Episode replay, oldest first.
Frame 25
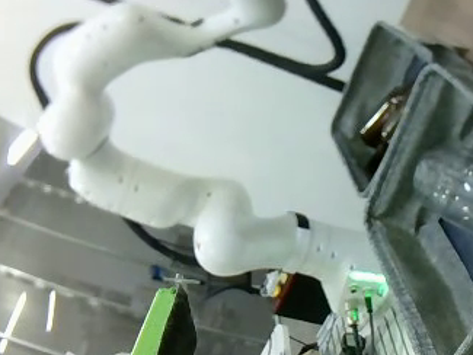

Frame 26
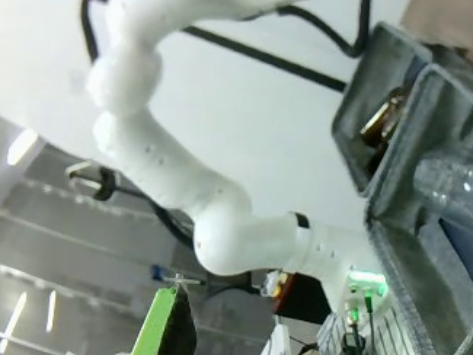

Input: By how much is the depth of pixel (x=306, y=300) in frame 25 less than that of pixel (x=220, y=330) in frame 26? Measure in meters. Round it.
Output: 2.1
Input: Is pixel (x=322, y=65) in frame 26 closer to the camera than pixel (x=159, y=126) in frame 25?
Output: yes
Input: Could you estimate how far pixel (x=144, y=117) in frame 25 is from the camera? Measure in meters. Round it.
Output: 1.8
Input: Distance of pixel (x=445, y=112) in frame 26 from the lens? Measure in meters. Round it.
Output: 0.6
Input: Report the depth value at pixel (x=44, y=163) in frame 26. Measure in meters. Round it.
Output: 4.9
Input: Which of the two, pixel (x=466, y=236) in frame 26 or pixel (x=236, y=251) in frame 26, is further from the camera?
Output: pixel (x=236, y=251) in frame 26
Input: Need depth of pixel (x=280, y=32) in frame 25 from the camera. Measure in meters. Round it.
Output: 1.4
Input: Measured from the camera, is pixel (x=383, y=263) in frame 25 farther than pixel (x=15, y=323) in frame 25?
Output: no
